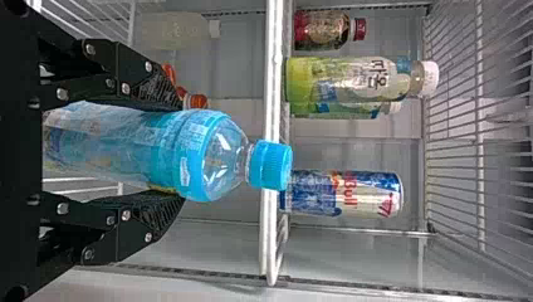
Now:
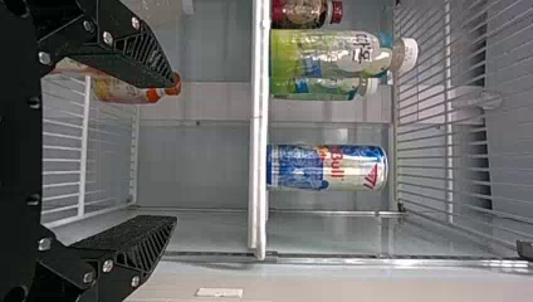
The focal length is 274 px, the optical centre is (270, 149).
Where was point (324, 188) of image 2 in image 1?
[338, 214]
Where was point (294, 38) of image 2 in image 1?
[309, 66]
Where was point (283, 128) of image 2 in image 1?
[307, 144]
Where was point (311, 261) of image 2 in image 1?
[323, 288]
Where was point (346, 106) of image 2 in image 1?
[370, 123]
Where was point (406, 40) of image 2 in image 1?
[426, 64]
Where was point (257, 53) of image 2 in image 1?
[269, 87]
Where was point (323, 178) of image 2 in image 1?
[336, 205]
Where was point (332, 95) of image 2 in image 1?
[354, 114]
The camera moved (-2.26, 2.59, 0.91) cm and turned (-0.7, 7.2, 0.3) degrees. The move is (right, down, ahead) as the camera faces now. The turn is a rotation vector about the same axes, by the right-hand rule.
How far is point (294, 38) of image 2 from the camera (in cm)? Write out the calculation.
Match in image 1: (309, 66)
Lens distortion: small
Corrected for the turn = (309, 66) rotated by (0.7, -7.2, -0.3) degrees = (274, 63)
Shift in y = 63 - 38 = 25 px
Pixels from centre = 63 - 149 = -86 px
Depth = (focal length × move down - pixels from centre × move ahead) / shift = (274 × 2.59 - (-86) × 0.91) / 25 = (709.66 - (-78.26)) / 25 = 787.92 / 25 = 31.5 cm
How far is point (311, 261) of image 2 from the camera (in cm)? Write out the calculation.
Match in image 1: (323, 288)
Lens distortion: small
Corrected for the turn = (323, 288) rotated by (0.7, -7.2, -0.3) degrees = (288, 281)
Shift in x = 288 - 311 = -23 px
Pixels from centre = 288 - 270 = 18 px
Depth = (focal length × move right - pixels from centre × move ahead) / shift = (274 × (-2.26) - 18 × 0.91) / (-23) = (-619.24 - 16.38) / (-23) = -635.62 / (-23) = 27.6 cm
